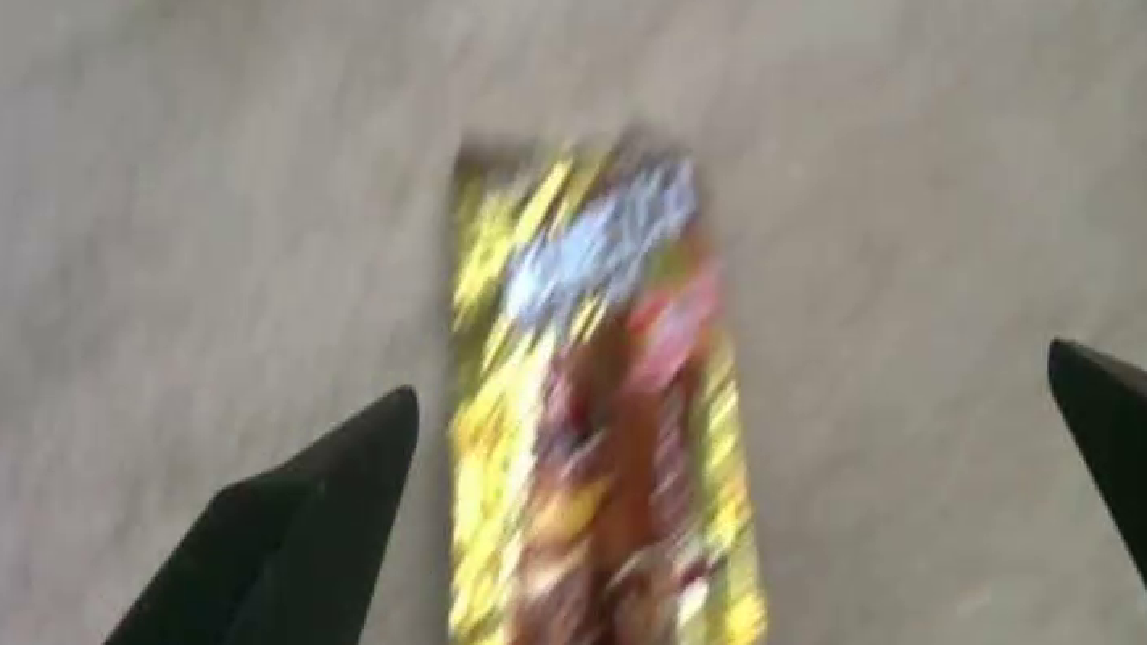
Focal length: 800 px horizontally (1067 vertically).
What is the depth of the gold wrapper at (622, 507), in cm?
19.9
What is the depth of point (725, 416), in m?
0.208
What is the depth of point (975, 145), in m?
0.261
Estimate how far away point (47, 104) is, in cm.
24.6
